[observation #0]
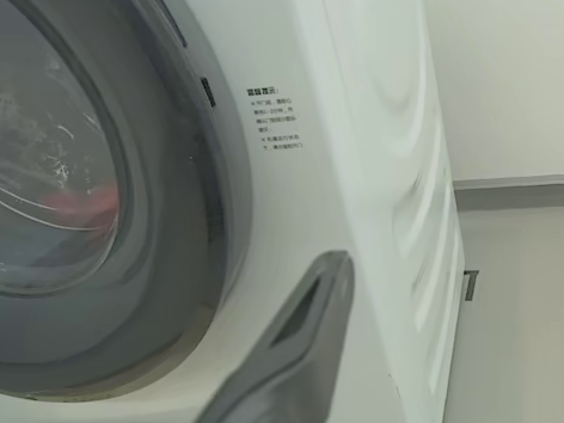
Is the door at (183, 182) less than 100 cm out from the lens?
Yes.
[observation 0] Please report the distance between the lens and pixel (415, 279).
58.6 cm.
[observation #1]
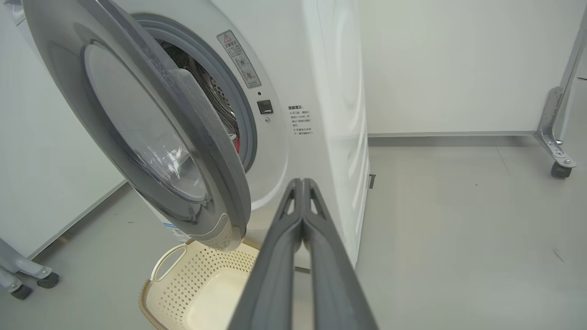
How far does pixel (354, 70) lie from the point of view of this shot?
50.1 cm.
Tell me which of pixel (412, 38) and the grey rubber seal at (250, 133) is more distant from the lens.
Pixel (412, 38).
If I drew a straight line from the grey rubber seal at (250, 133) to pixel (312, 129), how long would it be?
11.7 cm.
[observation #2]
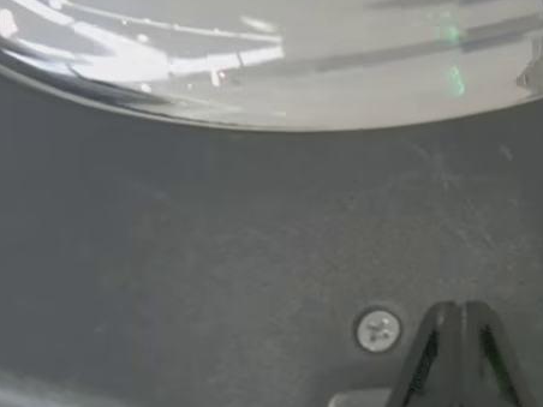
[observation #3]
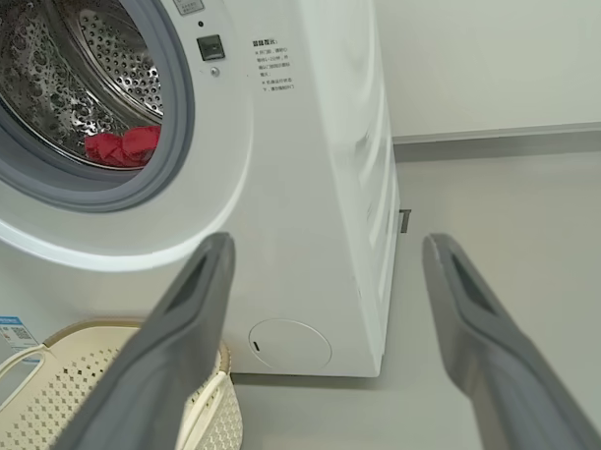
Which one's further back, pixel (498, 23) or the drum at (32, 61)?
Pixel (498, 23).
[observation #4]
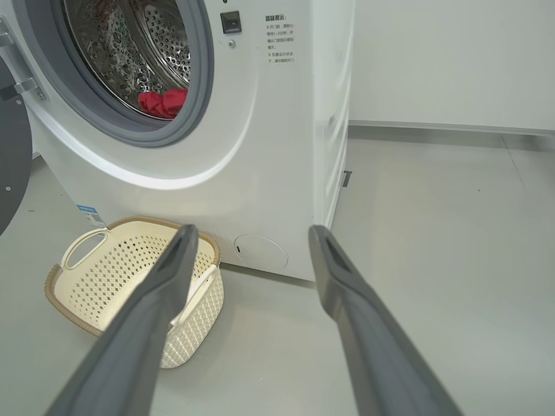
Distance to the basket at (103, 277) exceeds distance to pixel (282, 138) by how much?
16.6 cm.
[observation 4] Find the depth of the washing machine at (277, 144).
38.6 cm.
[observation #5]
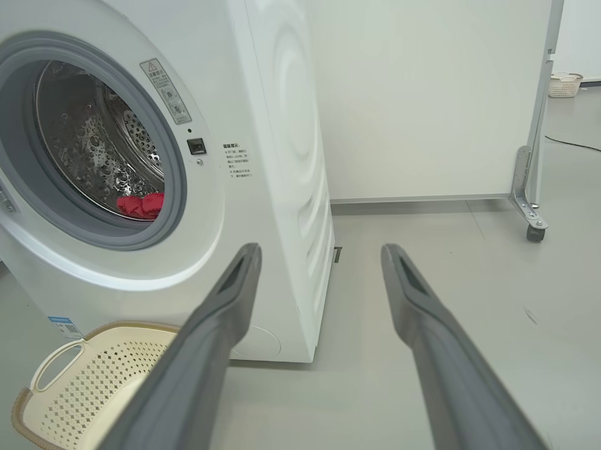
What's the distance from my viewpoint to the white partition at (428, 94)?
83.2 cm.
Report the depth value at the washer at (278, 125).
45.1 cm.
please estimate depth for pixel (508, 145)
86.2 cm.
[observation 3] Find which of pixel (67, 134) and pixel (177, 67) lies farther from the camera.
Pixel (67, 134).
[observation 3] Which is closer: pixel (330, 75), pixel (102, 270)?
Pixel (330, 75).
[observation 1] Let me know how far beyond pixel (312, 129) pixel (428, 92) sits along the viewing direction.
42.9 cm.
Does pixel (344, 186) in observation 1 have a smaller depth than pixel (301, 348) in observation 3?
Yes.
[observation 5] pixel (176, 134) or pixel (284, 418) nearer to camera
Pixel (176, 134).
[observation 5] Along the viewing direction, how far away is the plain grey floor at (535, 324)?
59.9 cm.
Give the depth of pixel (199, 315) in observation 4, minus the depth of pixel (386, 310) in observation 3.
-26.7 cm.
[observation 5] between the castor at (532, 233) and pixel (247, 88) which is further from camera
The castor at (532, 233).
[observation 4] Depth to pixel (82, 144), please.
51.4 cm.
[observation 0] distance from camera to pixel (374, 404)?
51.7 cm.
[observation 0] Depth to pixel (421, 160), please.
67.4 cm.
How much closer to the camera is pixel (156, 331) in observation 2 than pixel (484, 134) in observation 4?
85.6 cm.
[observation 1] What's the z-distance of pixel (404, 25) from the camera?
65.1 cm.
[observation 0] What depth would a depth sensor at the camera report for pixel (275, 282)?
48.5 cm.
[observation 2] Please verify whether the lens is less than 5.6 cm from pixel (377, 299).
No.
